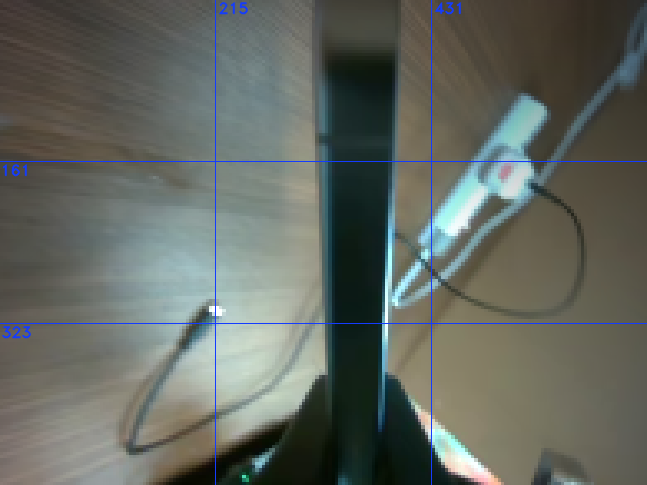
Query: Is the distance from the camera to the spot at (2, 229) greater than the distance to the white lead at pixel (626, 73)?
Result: No
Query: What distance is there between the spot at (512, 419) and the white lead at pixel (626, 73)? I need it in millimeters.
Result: Estimated: 666 millimeters.
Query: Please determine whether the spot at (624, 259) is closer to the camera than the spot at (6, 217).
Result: No
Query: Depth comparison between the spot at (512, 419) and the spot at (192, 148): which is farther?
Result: The spot at (512, 419), I'd say.
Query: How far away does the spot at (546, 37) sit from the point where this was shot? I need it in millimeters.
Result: 410 millimeters, roughly.
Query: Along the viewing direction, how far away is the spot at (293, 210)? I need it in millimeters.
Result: I'd estimate 308 millimeters.
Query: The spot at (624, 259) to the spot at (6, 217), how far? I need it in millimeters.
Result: I'd say 863 millimeters.
